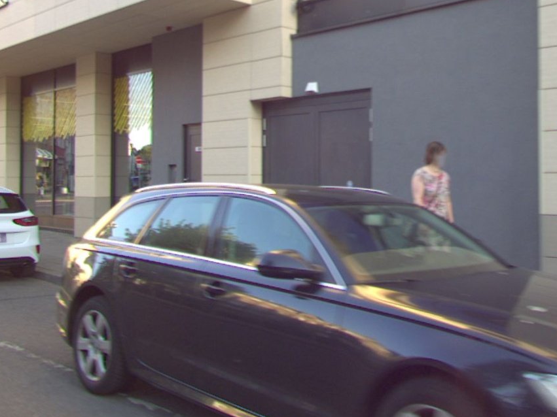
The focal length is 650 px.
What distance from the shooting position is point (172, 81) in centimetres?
1199

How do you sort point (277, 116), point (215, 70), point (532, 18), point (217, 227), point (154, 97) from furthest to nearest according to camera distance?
point (154, 97)
point (215, 70)
point (277, 116)
point (532, 18)
point (217, 227)

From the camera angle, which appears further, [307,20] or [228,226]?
[307,20]

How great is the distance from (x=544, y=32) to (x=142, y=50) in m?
8.96

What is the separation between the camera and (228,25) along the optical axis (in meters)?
10.4

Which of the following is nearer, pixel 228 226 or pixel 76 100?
pixel 228 226

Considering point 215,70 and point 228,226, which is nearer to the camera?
point 228,226

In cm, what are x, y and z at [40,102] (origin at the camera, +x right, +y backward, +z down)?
(-589, -1707, -260)

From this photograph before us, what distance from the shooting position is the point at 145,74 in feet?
43.6

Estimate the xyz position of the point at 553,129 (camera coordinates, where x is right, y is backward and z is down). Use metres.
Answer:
(2.81, -6.36, -0.78)

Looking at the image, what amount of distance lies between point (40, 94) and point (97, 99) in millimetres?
3942

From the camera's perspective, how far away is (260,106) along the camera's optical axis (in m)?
10.1

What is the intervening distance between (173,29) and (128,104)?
10.2 feet

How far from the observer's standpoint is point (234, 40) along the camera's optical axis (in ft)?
33.5

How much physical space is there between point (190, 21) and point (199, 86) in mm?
1072

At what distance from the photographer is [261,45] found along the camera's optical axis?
384 inches

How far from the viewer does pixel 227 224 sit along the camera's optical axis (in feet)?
16.6

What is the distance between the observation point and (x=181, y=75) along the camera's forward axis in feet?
38.5

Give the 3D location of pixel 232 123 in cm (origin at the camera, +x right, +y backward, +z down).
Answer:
(-71, -1032, -130)

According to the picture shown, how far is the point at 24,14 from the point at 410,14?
27.8 ft

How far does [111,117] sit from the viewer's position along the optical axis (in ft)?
46.9

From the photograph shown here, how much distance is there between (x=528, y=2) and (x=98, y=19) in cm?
727

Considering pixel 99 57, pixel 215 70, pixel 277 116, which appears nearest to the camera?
pixel 277 116
